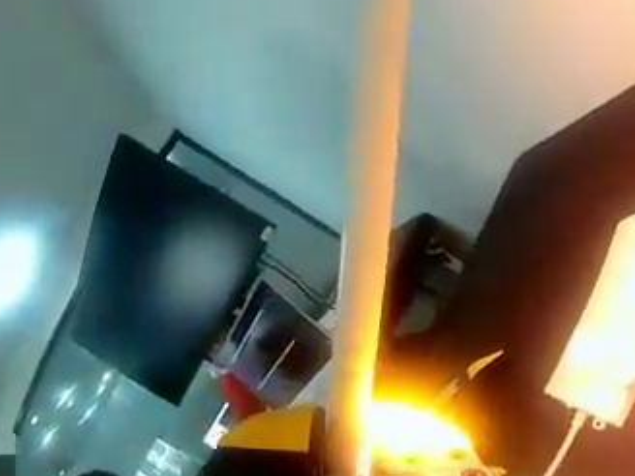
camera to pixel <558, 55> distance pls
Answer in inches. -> 23.5 inches
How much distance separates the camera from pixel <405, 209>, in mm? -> 1734 millimetres
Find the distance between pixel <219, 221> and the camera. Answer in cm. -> 95.9 centimetres
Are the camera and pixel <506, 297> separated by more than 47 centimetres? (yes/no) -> yes
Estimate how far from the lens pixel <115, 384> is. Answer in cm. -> 262.1 centimetres
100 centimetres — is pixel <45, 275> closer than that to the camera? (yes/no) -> no
